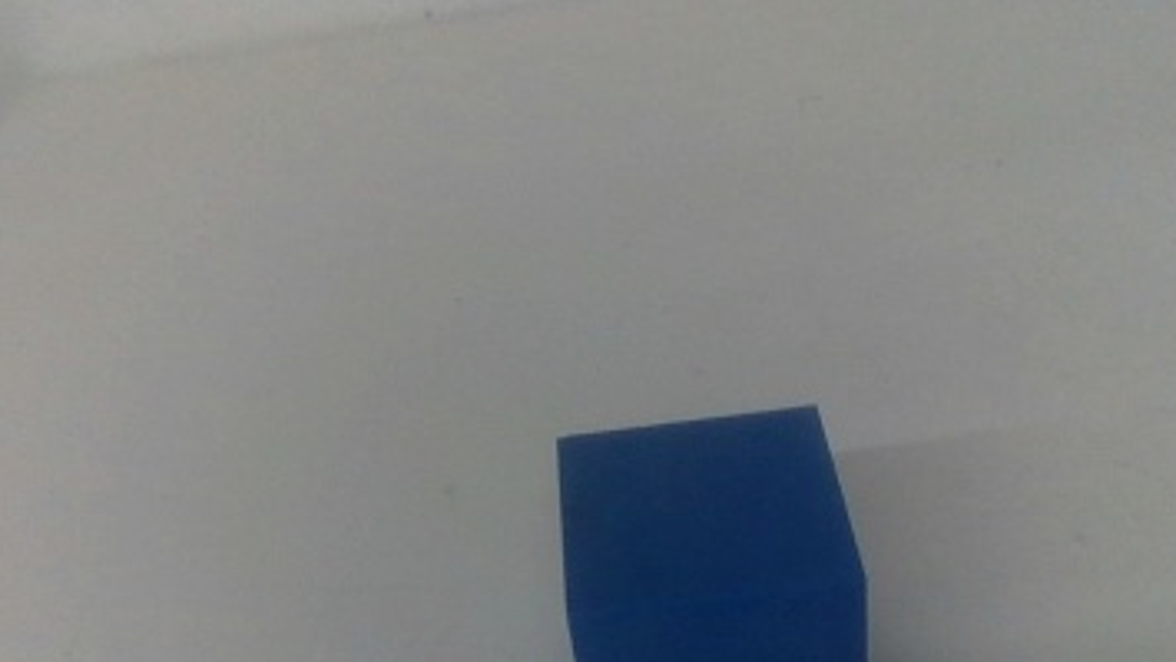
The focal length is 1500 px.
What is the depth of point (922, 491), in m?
0.322
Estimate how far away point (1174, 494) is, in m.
0.309
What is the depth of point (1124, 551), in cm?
29.9
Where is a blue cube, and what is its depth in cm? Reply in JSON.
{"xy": [713, 607], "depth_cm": 23.2}
